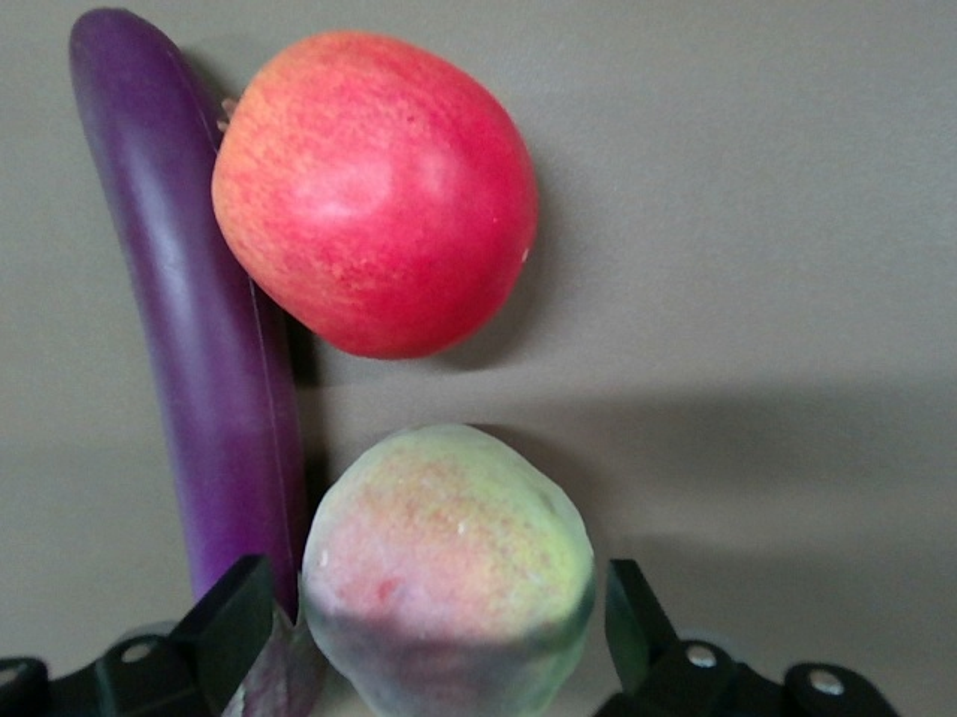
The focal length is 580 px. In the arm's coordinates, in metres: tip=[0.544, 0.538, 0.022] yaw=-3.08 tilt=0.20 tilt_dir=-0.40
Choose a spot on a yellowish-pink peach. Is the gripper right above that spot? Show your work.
Yellowish-pink peach: pixel (449, 560)
Where the gripper would land: (444, 571)
Offset right in the picture ≈ 0.011 m
Offset up in the picture ≈ 0.017 m
Picture right, in the arm's axes = (cos(yaw), sin(yaw)) = (cos(-3.08), sin(-3.08)) = (-0.998, -0.062)
Picture up, in the arm's axes = (-sin(yaw), cos(yaw)) = (0.062, -0.998)
Move = offset right × picture right + offset up × picture up = 0.011 × (-0.998, -0.062) + 0.017 × (0.062, -0.998) = (-0.010, -0.018) m
Target = tip + move = (0.544, 0.538) + (-0.010, -0.018) = (0.534, 0.520) m
Distance to move = √((-0.010)² + (-0.018)²) = 0.021 m
Lined up (within 0.02 m)? 0.021 ≥ 0.02, so no
